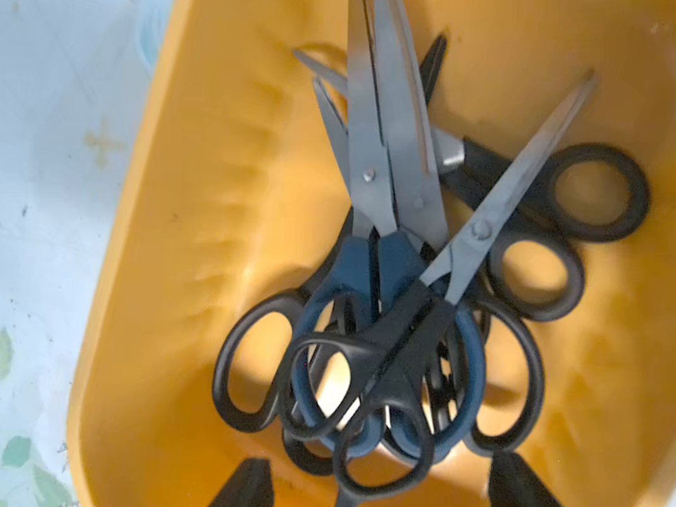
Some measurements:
Gripper aimed at the large scissors @ column 474, row 165, within 23 mm? (Y/N) Answer: N.
fingertips to the large scissors @ column 474, row 165, forward component along the tool axis only? No need to be exact. Answer: 88 mm.
